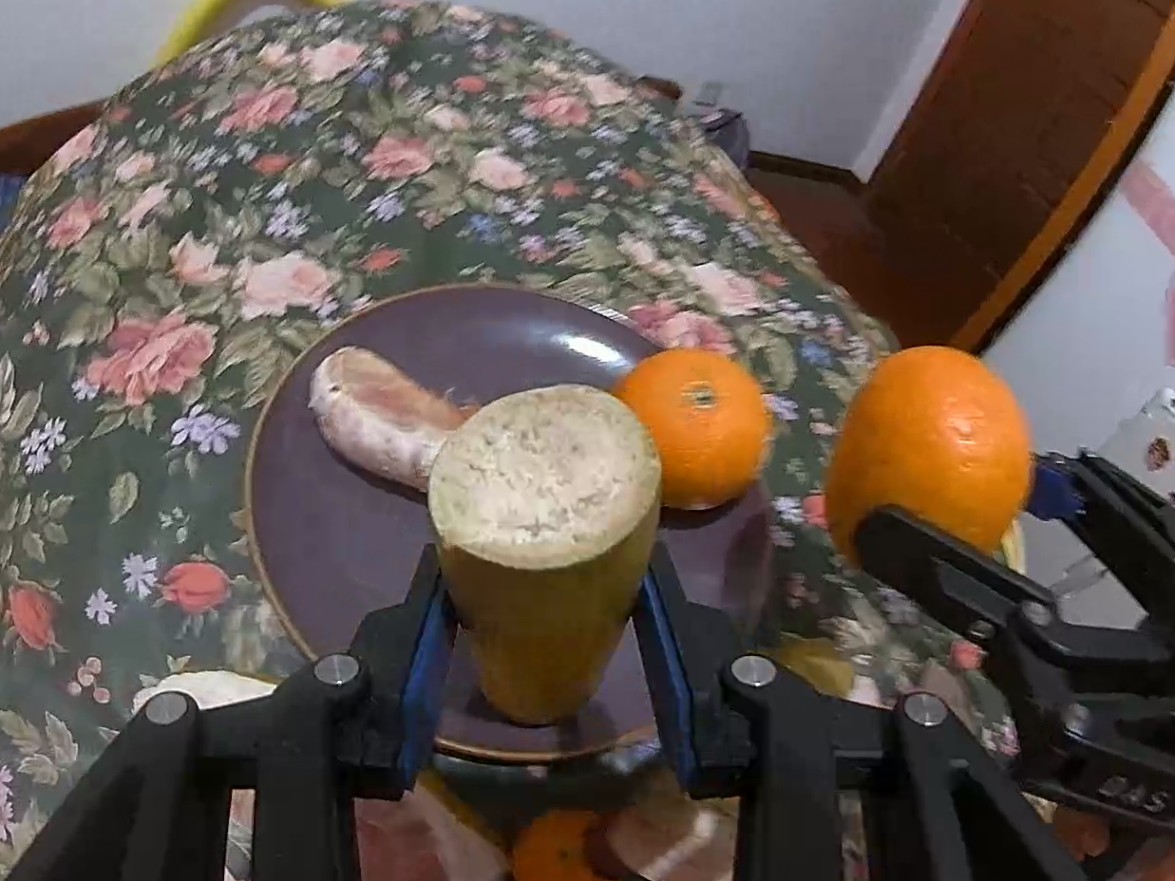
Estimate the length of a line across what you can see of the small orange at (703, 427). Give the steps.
Actual size ≈ 6.1 cm
Edge pixels: (668, 348), (736, 498)
Apparent size = sqrt((736 - 668)^2 + (498 - 348)^2) = 165 px
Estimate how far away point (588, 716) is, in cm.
16.2
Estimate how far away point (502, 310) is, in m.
0.256
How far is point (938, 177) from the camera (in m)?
1.634
